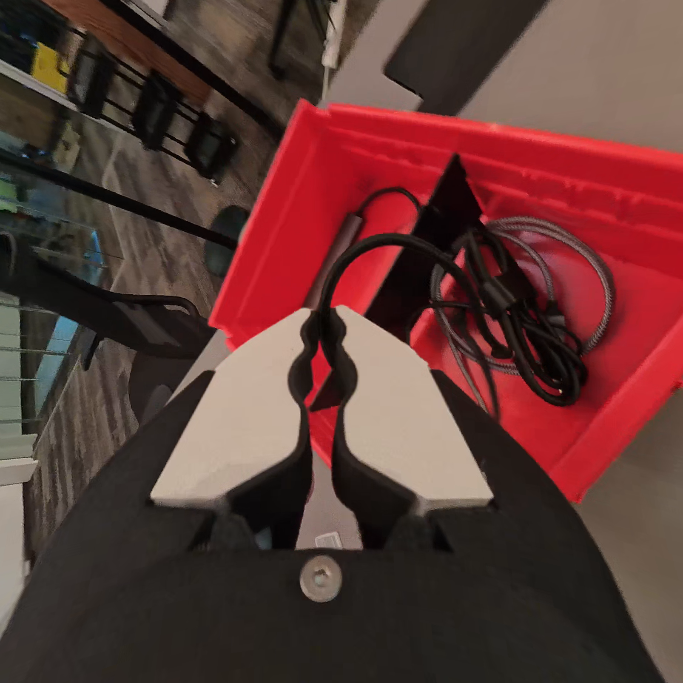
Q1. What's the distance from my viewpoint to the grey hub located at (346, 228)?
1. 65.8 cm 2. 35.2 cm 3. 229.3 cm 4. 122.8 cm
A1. 2

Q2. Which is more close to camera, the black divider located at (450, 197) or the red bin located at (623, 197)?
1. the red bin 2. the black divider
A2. 1

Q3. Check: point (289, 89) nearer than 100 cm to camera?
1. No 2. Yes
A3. 1

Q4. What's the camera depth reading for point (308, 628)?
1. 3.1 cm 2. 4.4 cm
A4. 2

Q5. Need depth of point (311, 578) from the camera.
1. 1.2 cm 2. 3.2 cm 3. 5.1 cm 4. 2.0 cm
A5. 3

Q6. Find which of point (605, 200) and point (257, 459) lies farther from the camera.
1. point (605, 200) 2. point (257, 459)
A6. 1

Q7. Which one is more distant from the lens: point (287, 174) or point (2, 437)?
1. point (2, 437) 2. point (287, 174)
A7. 1

